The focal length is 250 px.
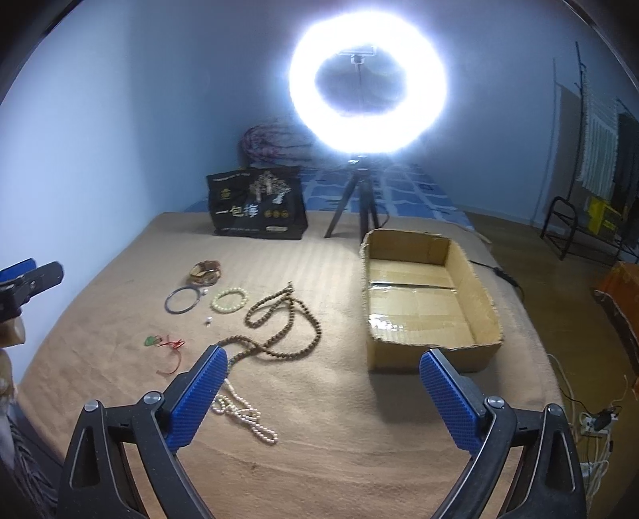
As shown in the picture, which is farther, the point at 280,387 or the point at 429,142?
the point at 429,142

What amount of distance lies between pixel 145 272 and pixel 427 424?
595mm

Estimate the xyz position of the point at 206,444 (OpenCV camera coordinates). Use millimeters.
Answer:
(-124, 181, 200)

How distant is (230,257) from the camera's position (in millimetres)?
494

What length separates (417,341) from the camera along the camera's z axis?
304mm

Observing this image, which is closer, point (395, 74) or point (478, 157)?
point (395, 74)

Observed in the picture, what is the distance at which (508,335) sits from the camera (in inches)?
11.84

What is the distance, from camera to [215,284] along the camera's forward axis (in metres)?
0.424

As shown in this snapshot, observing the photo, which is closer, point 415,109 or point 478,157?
point 415,109

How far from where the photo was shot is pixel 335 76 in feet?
1.102

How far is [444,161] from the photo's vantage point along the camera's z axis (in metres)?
1.448

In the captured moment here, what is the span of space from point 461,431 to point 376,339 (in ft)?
0.575

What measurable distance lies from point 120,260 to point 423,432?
2.441ft

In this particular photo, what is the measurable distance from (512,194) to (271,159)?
5.870ft

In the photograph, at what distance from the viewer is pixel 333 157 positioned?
112.1 centimetres

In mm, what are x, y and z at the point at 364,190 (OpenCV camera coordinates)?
(83, -169, 452)

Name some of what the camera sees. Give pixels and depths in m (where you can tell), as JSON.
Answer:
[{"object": "clothes rack", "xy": [591, 160]}, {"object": "long brown bead necklace", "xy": [291, 320]}, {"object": "white pearl strand", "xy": [243, 415]}, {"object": "empty cardboard box", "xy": [423, 299], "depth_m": 0.371}]

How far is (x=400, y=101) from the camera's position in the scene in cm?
32.7
